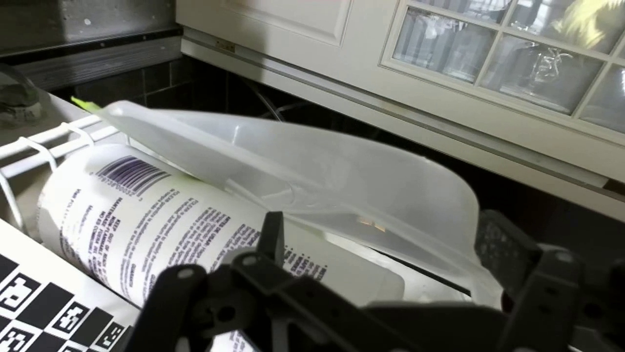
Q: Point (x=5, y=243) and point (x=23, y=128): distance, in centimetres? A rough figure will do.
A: They're about 79cm apart.
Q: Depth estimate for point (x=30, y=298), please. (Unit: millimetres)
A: Depth: 169mm.
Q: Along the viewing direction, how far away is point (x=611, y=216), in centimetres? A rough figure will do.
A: Close to 126cm.
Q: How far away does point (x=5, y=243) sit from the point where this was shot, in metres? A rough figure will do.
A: Its depth is about 0.15m.
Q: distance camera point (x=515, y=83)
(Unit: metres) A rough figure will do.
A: The depth is 1.17m.
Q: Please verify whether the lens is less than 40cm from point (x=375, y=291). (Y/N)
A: Y.
